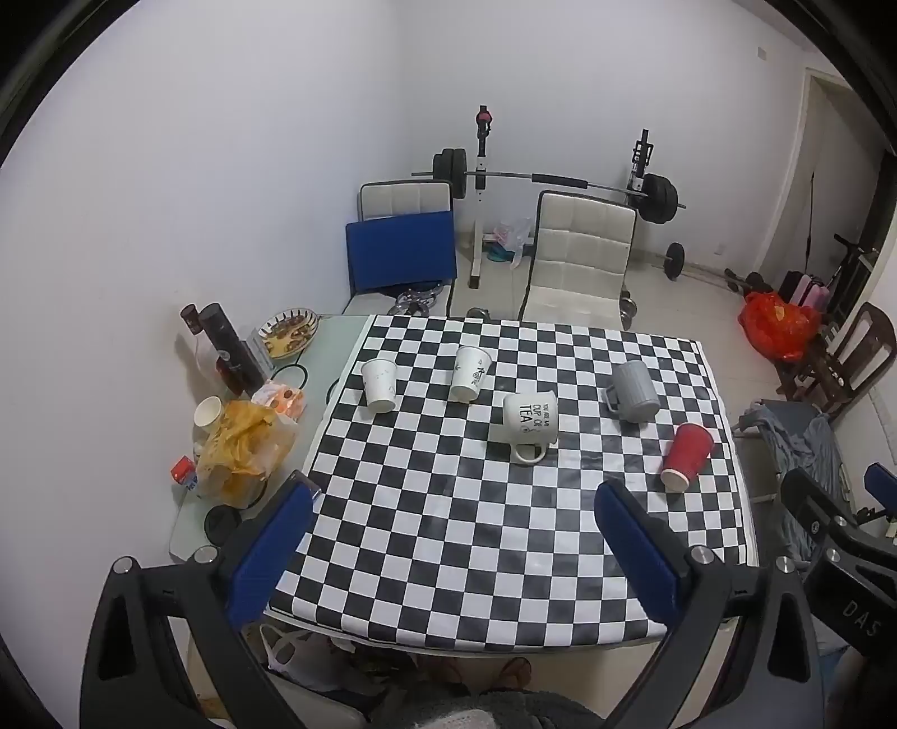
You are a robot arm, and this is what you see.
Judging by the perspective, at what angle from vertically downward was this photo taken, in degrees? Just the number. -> 42
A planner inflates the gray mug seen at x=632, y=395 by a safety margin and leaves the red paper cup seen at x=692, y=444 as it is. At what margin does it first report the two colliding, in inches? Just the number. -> 2.2
